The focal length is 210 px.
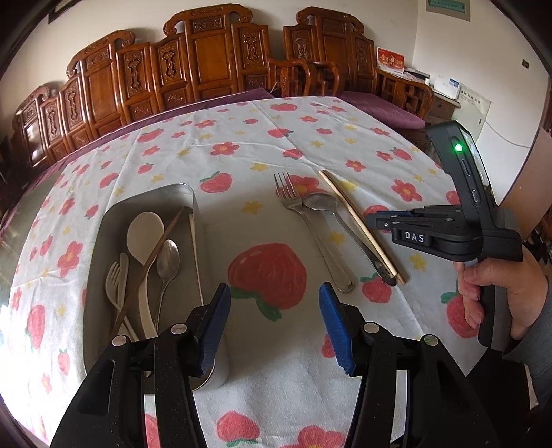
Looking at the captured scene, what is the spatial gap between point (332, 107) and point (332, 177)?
15.53 inches

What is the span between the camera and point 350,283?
201 millimetres

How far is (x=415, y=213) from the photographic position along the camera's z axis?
7.93 inches

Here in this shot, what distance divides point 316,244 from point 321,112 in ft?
1.492

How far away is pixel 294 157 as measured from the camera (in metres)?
0.345

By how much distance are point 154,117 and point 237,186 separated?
102.7 centimetres

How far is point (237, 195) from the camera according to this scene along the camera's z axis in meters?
0.284

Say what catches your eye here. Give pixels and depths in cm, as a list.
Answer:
- white spoon [143, 237]: 21.1 cm
- metal tray [100, 275]: 15.9 cm
- metal spoon [168, 258]: 20.8 cm

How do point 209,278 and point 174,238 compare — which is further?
point 174,238

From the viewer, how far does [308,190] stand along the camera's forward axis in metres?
0.290

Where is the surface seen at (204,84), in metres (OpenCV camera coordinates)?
(-0.407, -0.858, 0.945)

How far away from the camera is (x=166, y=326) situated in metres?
0.170

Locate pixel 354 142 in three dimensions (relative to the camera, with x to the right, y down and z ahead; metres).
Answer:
(0.165, -0.193, 0.394)

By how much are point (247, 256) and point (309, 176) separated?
16.3cm

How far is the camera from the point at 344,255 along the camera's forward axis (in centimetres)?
22.3

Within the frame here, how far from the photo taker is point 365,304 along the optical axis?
0.613 ft

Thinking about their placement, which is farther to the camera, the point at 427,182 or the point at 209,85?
the point at 209,85

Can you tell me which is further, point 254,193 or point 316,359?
point 254,193
